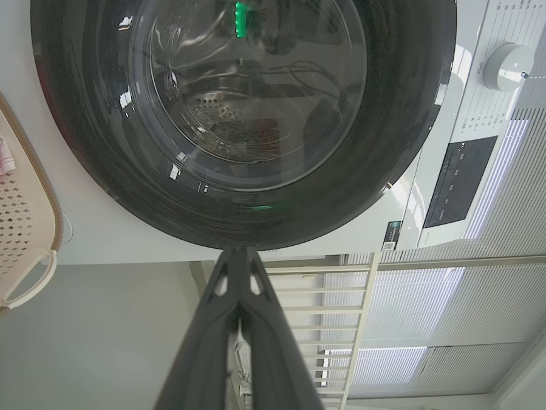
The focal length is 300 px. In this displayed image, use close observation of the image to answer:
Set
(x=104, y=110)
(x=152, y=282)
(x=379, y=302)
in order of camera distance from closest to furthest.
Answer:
(x=104, y=110) → (x=152, y=282) → (x=379, y=302)

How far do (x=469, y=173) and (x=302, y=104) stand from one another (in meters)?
0.29

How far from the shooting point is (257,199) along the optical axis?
0.46 metres

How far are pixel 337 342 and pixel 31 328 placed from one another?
7.480ft

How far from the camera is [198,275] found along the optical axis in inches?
65.53

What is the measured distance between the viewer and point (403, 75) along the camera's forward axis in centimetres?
36.7

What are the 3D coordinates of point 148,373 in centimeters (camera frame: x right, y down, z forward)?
(-45.9, 62.4, 101.7)

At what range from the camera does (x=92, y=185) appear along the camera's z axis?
454 mm

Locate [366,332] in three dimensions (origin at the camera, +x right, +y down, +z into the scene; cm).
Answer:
(75.1, 102.5, 236.2)

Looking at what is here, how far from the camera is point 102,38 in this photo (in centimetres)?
33.7

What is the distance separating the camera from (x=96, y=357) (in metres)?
0.72

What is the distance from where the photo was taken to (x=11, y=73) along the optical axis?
1.194ft

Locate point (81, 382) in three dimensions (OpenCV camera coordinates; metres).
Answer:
(-0.468, 0.435, 0.650)

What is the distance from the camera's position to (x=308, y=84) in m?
0.41

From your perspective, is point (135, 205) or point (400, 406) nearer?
point (135, 205)

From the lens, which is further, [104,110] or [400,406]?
[400,406]

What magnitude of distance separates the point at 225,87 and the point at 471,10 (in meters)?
0.31

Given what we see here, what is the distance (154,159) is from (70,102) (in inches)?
4.90

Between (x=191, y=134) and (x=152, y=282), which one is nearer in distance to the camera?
(x=191, y=134)

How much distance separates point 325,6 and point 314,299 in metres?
1.98

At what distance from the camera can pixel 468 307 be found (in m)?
2.21

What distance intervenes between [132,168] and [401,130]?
0.36 metres

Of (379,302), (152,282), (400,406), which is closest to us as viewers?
(152,282)
